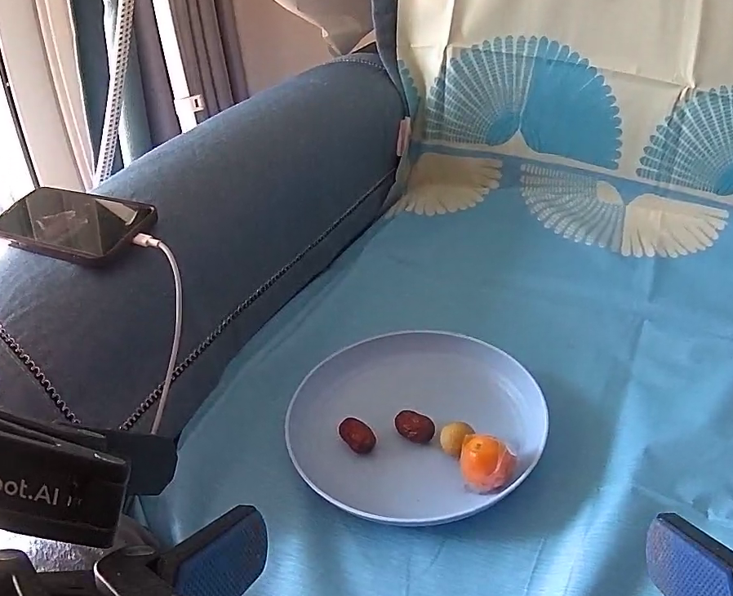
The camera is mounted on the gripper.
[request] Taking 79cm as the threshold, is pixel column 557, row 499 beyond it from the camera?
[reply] Nope
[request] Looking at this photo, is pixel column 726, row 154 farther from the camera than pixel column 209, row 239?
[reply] Yep
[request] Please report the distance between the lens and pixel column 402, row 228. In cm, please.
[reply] 72.8
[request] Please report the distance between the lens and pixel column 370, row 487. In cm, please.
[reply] 42.3
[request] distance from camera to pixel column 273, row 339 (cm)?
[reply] 56.3
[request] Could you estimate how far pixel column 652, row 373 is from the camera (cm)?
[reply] 48.8
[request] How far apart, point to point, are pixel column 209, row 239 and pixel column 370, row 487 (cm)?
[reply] 25.8
